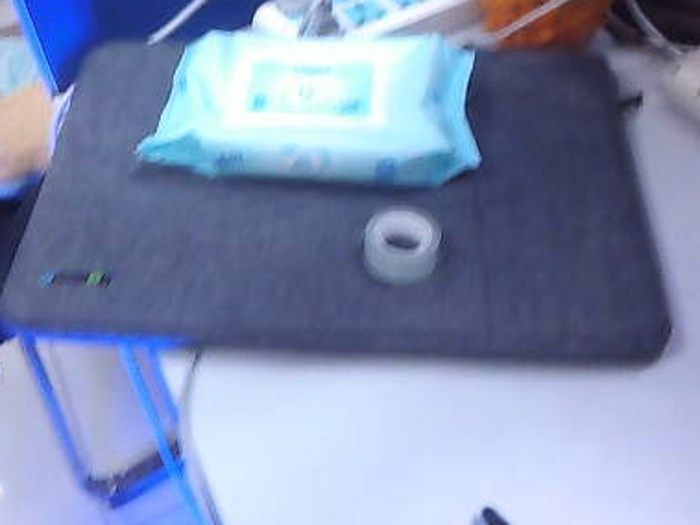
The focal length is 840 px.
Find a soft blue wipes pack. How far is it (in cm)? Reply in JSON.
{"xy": [370, 111], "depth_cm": 58.3}
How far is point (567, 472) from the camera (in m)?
0.451
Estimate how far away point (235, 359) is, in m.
0.532
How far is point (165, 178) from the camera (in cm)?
61.8
